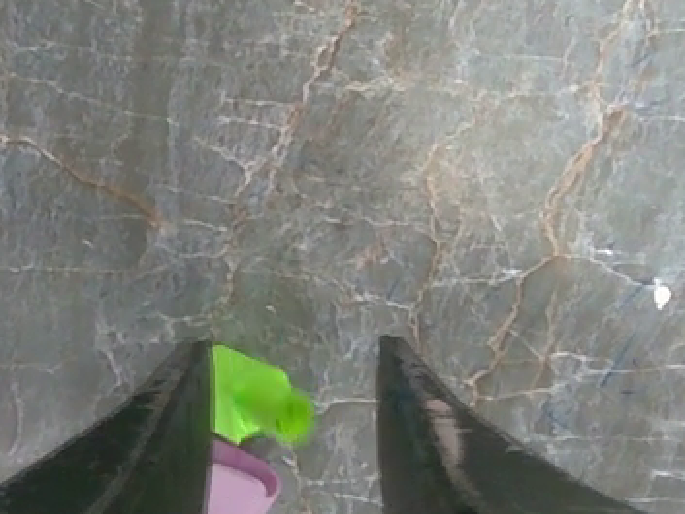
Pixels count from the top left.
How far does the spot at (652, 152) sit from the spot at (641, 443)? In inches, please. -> Best guess: 2.7 inches.
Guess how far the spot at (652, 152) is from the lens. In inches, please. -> It's roughly 6.6 inches from the lens.
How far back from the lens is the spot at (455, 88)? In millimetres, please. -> About 159 millimetres.
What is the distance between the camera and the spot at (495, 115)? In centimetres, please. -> The camera is 16.1 centimetres from the spot at (495, 115).
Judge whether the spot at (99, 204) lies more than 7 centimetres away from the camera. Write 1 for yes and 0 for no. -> 1
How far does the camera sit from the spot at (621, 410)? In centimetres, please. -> The camera is 18.8 centimetres from the spot at (621, 410).
